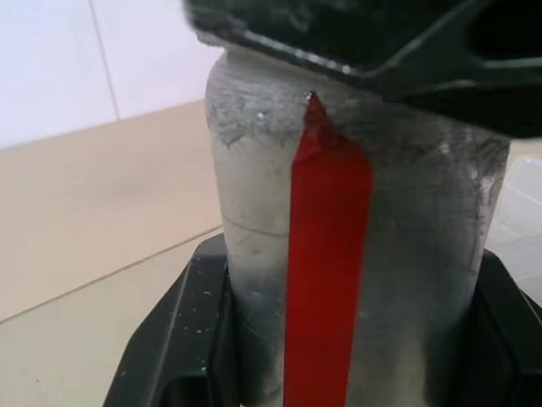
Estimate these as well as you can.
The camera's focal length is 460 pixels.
Estimate the distance from the camera to the silver-grey jar at [255, 226]. Use centimetres. Return JSON. Answer: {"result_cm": 6.3}
is pixel [474, 376] further away than 10cm from cam
Return JSON. Answer: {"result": false}
How far back from the lens is pixel [441, 307]? Use centimetres. Return JSON. Answer: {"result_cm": 6.4}
